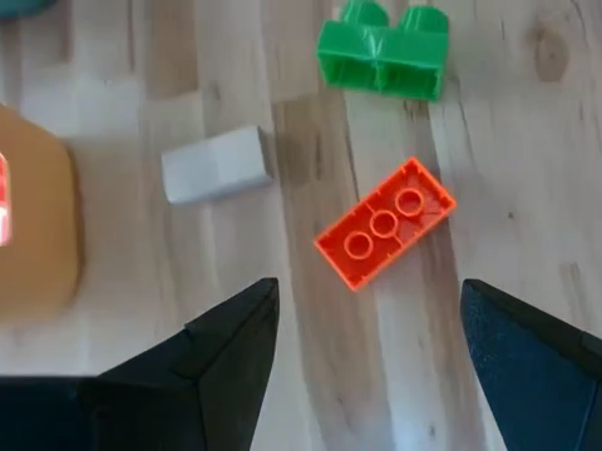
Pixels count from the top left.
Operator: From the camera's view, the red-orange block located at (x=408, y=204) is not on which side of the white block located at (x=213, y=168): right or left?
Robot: Left.
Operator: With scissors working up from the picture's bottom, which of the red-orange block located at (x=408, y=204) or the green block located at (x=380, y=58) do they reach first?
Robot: The red-orange block.
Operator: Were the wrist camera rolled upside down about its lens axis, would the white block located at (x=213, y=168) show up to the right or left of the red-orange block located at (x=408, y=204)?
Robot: Right.
